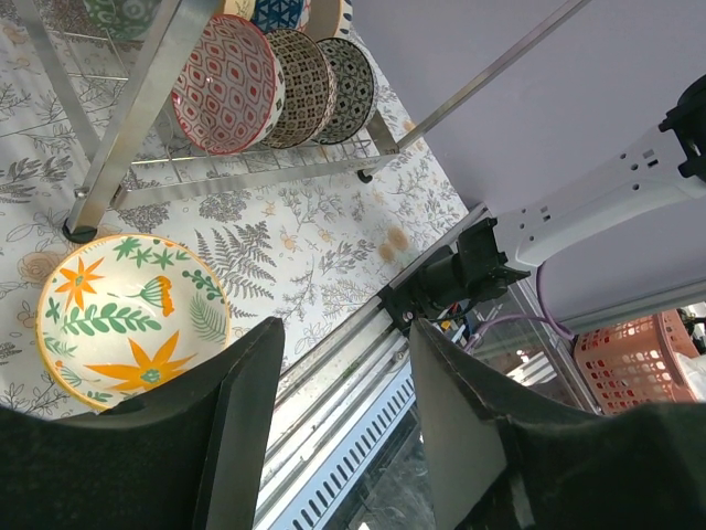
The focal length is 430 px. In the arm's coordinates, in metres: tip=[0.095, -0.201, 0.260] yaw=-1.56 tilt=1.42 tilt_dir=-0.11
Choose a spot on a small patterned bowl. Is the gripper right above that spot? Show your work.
Small patterned bowl: at (310, 77)
Spot straight below the gripper: (134, 420)
Gap right in the image ~ 0.054 m
Gap up in the image ~ 0.304 m
Image right, in the arm's axes = (cos(yaw), sin(yaw)) = (cos(-1.56), sin(-1.56)) = (0.011, -1.000)
Image up, in the arm's axes = (-sin(yaw), cos(yaw)) = (1.000, 0.011)
Move = gap right * image right + gap up * image up = 0.054 * (0.011, -1.000) + 0.304 * (1.000, 0.011) = (0.305, -0.051) m
New position = tip + move = (0.095, -0.201) + (0.305, -0.051) = (0.400, -0.252) m
Distance to move = sqrt(0.305**2 + (-0.051)**2) = 0.309 m
Lined up (within 0.02 m)? 0.309 >= 0.02, so no
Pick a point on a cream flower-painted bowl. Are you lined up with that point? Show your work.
Cream flower-painted bowl: at (134, 314)
Spot straight below the gripper: (134, 420)
Gap right in the image ~ -0.023 m
Gap up in the image ~ 0.073 m
Image right, in the arm's axes = (cos(yaw), sin(yaw)) = (cos(-1.56), sin(-1.56)) = (0.011, -1.000)
Image up, in the arm's axes = (-sin(yaw), cos(yaw)) = (1.000, 0.011)
Move = gap right * image right + gap up * image up = -0.023 * (0.011, -1.000) + 0.073 * (1.000, 0.011) = (0.073, 0.024) m
New position = tip + move = (0.095, -0.201) + (0.073, 0.024) = (0.168, -0.177) m
Distance to move = sqrt(0.073**2 + 0.024**2) = 0.077 m
Lined up (within 0.02 m)? 0.077 >= 0.02, so no
